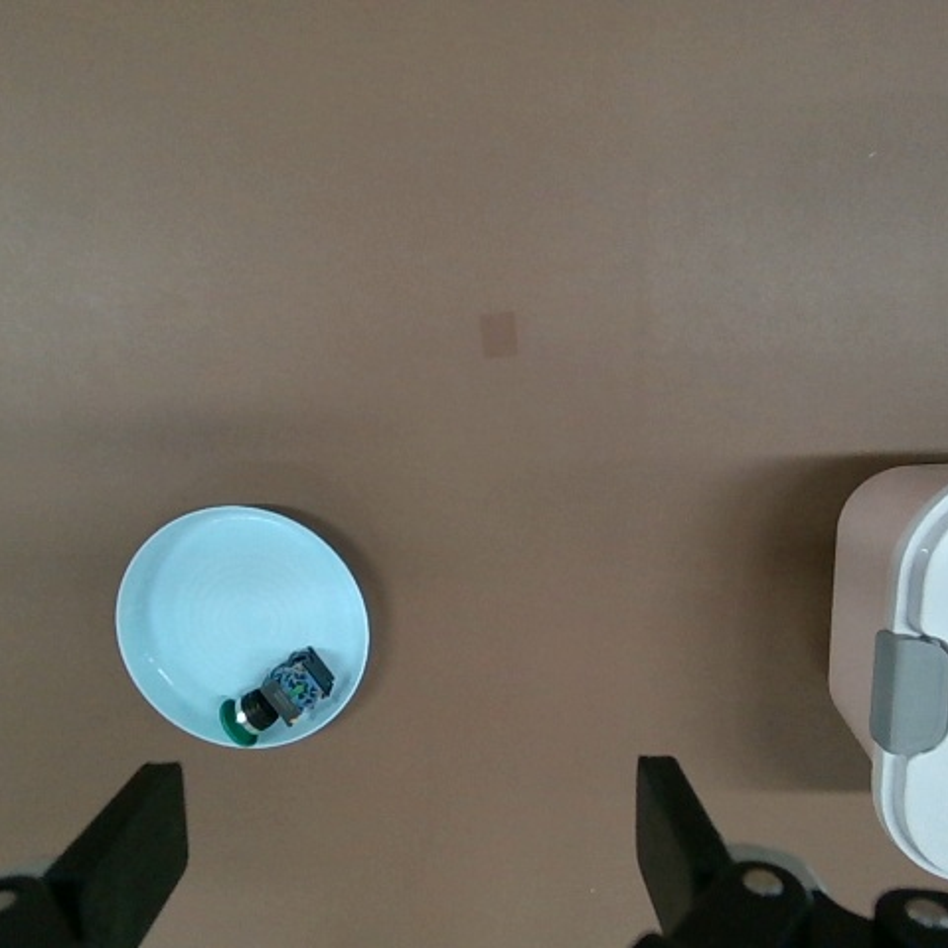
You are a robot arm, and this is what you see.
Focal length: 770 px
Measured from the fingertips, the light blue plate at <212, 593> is 0.437 m away.
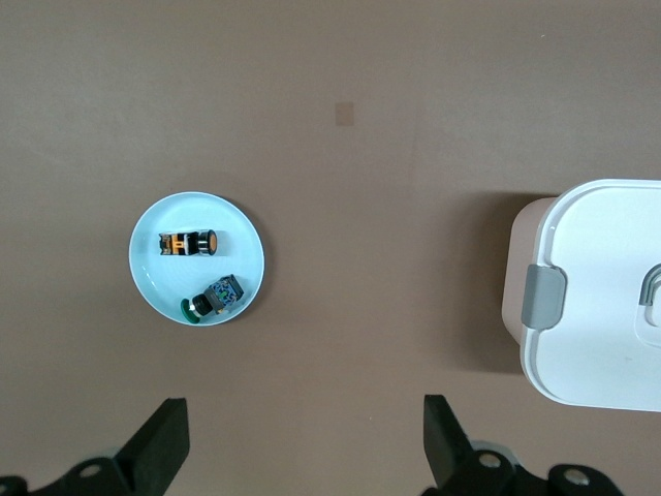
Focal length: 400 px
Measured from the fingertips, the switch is 0.402 m away.
